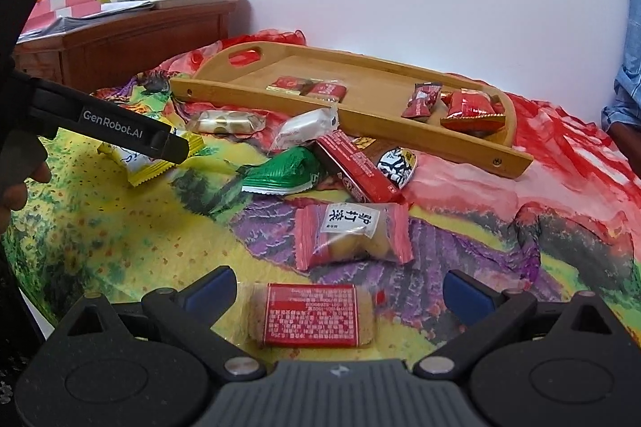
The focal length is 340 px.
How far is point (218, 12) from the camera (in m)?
0.660
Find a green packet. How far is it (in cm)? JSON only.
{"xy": [282, 173], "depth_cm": 22.1}
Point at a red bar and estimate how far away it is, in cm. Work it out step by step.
Pixel: (358, 170)
Edges: (343, 184), (369, 159)
Span in pixels = √((369 − 343)² + (184 − 159)²) = 36 px
Physical span ≈ 2.6 cm
Distance = focal length × physical span ÷ span in pixels = 340 × 2.6 ÷ 36 = 24.6 cm
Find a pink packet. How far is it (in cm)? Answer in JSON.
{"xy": [352, 233], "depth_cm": 18.3}
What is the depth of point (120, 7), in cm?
48.7
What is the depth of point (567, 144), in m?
0.337
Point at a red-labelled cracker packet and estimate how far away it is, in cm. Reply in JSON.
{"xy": [311, 316], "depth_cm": 15.7}
